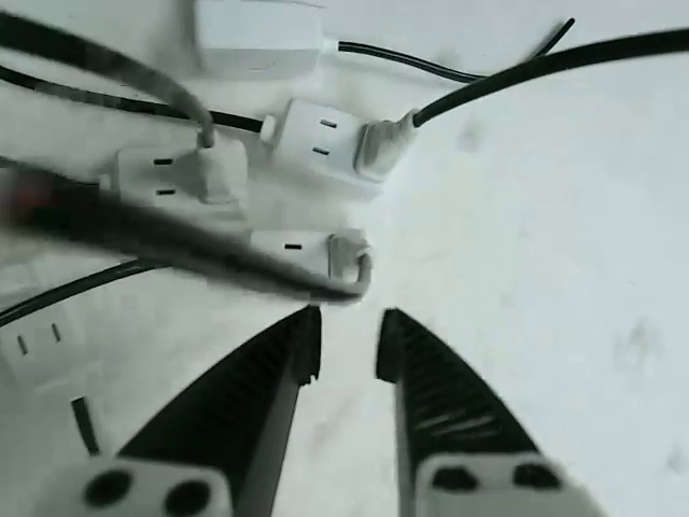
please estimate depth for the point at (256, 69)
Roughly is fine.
20 centimetres.
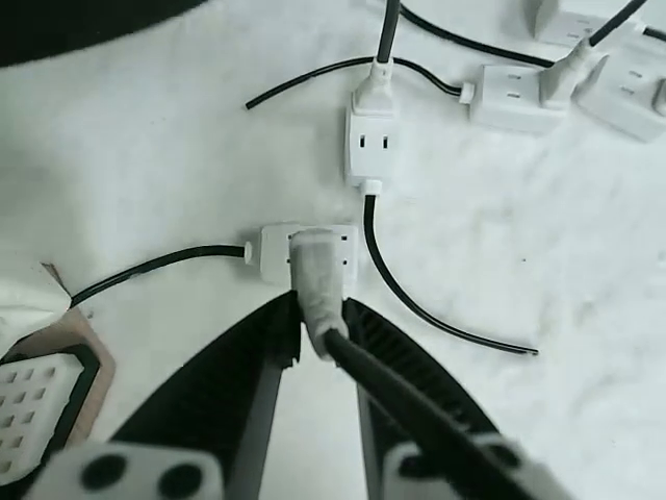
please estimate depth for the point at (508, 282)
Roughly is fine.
24 centimetres.
